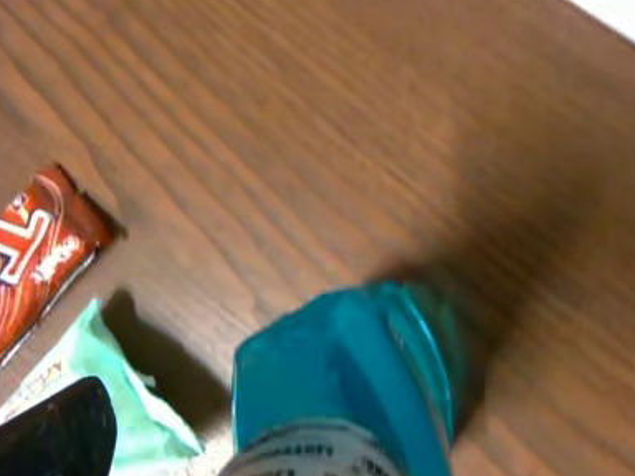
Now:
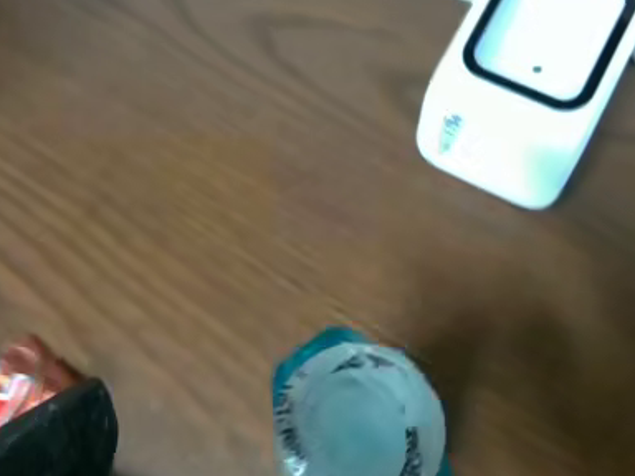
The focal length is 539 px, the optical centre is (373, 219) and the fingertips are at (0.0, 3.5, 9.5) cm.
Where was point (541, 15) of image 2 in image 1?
out of view
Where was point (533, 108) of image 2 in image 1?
out of view
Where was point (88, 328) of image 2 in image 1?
[113, 164]
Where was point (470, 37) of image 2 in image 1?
out of view
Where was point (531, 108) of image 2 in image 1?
out of view
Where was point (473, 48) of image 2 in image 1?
out of view
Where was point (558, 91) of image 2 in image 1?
out of view
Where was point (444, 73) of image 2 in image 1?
out of view
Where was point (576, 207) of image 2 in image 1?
out of view
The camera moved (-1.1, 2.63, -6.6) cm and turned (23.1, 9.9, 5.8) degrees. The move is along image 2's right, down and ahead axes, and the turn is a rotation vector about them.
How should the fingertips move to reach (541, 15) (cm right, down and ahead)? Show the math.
In image 1: out of view, so can't triangulate
Estimated depth ≈ 28.9 cm
Right of the camera = (x - centre x) · depth / focal length = (541 - 373) · 28.9 / 539 = 9.0 cm
Down from the camera = (y - centre y) · depth / focal length = (15 - 219) · 28.9 / 539 = -10.9 cm
From the fingertips = (right, down, depth) - fingertips = (9.0, -10.9, 28.9) - (0.0, 3.5, 9.5) = (9.0, -14.4, 19.4) cm
Is that point where the fingertips would close? no
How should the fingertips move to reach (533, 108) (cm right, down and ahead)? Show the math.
In image 1: out of view, so can't triangulate
Estimated depth ≈ 27.2 cm
Right of the camera = (x - centre x) · depth / focal length = (533 - 373) · 27.2 / 539 = 8.1 cm
Down from the camera = (y - centre y) · depth / focal length = (108 - 219) · 27.2 / 539 = -5.6 cm
From the fingertips = (right, down, depth) - fingertips = (8.1, -5.6, 27.2) - (0.0, 3.5, 9.5) = (8.1, -9.1, 17.7) cm
Is that point where the fingertips would close? no
